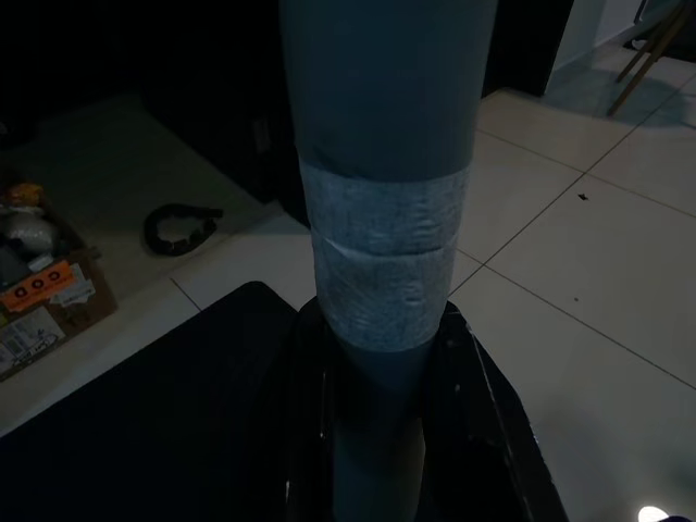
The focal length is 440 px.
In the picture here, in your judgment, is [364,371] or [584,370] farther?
[584,370]

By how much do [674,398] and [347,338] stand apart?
1018 mm

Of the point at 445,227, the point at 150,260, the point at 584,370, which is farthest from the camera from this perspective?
the point at 150,260

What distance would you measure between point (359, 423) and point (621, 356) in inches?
39.26

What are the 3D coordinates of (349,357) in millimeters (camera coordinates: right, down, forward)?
(1, 16, 73)

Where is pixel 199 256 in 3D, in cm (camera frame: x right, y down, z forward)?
(-36.9, -0.9, 112.4)

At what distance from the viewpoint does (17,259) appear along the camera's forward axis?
3.008ft

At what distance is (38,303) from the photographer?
0.87 metres

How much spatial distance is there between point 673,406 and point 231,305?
0.92 meters

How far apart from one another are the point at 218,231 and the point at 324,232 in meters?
1.18

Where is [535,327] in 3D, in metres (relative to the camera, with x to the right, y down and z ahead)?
(0.413, 0.147, 0.941)

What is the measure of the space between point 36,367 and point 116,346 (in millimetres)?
158

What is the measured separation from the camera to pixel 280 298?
3.351 ft

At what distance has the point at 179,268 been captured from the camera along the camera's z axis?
1098 millimetres

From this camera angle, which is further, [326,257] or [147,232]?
[147,232]

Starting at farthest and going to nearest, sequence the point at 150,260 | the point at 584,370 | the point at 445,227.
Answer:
1. the point at 150,260
2. the point at 584,370
3. the point at 445,227

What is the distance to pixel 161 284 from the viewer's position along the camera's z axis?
106.2cm

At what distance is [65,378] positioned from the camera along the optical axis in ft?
2.93

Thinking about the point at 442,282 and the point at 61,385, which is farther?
the point at 61,385

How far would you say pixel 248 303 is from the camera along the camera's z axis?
1.01 m

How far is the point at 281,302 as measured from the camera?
1010 millimetres

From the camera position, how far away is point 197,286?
3.458 ft
